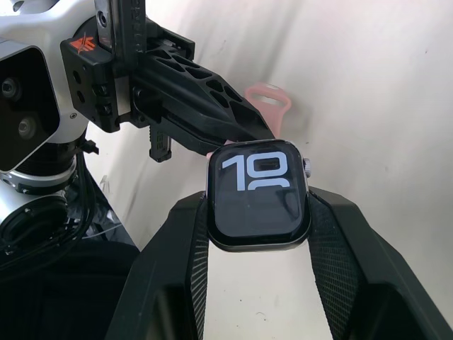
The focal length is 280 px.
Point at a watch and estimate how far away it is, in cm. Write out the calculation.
Position in the image: (259, 195)
Edge pixels: (254, 141), (260, 250)
Span in the image = √((260 - 254)² + (250 - 141)²) = 109 px
Actual span ≈ 3.7 cm
Depth = focal length · actual span / span in the image = 280 · 3.7 / 109 = 9.5 cm
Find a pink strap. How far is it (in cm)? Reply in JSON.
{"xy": [269, 98], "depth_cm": 19.5}
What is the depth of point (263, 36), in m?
0.22
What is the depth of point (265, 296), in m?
0.17
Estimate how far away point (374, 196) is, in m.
0.14
